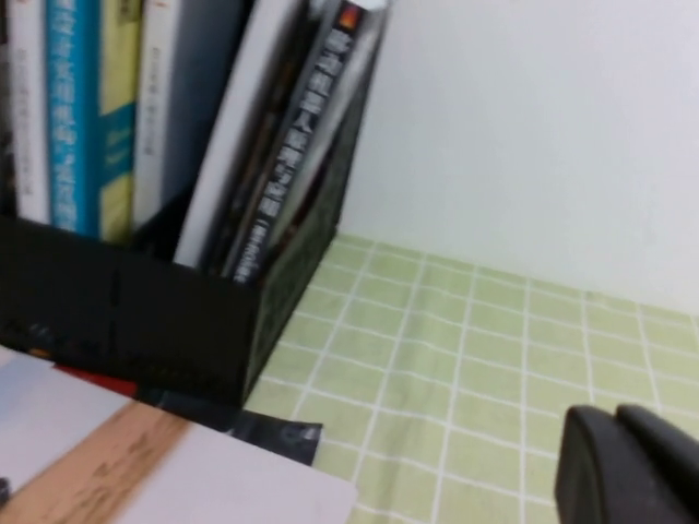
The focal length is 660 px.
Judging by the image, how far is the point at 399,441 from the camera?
40.3 cm

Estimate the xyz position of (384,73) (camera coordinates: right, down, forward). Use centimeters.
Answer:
(3.6, -16.2, 54.4)

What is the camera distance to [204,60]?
0.40 metres

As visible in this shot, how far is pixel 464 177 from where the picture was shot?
1.867 feet

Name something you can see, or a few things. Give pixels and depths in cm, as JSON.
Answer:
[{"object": "book", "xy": [131, 469], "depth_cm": 34.6}, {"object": "holder", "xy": [120, 317], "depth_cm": 37.4}]

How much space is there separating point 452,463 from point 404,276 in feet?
0.66

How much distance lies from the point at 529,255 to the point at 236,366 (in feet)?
1.05

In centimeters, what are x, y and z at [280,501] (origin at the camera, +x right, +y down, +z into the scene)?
(-3.2, 12.2, 34.9)

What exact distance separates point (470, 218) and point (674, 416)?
0.736 ft

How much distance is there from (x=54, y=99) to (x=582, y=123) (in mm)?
390

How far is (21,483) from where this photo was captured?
0.33m

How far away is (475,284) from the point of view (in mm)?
570

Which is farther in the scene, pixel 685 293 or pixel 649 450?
pixel 685 293

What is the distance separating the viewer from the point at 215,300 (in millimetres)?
353

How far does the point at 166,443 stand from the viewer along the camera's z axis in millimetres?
364

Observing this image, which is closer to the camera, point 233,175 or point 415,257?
point 233,175

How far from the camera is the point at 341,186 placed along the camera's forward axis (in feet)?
1.80

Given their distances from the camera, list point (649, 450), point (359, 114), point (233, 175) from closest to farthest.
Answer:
point (649, 450) → point (233, 175) → point (359, 114)
